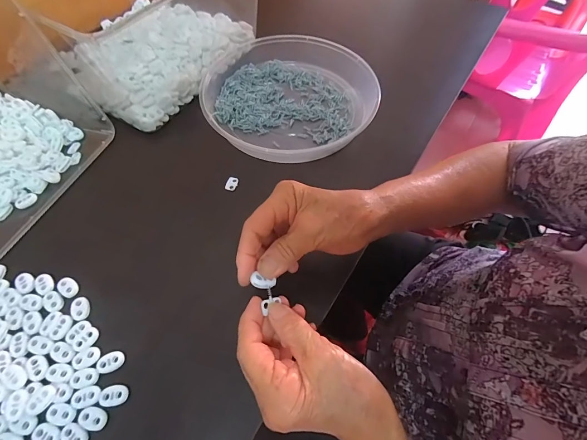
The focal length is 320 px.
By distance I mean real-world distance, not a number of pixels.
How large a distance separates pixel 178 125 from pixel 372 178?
276mm

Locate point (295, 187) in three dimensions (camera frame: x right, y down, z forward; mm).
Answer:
(2, -26, 256)

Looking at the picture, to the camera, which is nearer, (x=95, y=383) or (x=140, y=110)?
(x=95, y=383)

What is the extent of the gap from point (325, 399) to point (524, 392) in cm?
14.3

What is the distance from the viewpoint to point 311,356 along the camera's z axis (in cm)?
20.7

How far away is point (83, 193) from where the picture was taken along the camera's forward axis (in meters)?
0.38

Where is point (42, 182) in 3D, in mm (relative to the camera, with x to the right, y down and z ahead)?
(-293, -43, 369)

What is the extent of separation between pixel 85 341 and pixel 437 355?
329 mm

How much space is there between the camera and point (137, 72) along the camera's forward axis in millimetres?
435

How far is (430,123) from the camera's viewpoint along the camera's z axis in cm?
44.6

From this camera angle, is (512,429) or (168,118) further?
(168,118)

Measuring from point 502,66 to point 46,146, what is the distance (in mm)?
1141

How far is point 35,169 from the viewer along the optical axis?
1.227ft

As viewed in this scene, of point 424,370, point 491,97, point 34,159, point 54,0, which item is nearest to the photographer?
point 424,370

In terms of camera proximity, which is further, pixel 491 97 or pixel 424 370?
pixel 491 97

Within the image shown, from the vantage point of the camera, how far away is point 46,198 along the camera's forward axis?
14.52 inches

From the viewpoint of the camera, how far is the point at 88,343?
286 mm

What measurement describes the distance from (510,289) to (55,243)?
440mm

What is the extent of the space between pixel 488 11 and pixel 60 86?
0.74 metres

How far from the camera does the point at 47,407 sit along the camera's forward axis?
259 mm

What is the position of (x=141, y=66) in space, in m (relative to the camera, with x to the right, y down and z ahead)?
(-0.211, -0.214, 0.440)

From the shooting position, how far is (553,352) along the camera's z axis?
0.701 ft

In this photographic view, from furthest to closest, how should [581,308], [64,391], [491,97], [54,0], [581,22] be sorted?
[581,22] > [491,97] > [54,0] > [64,391] > [581,308]
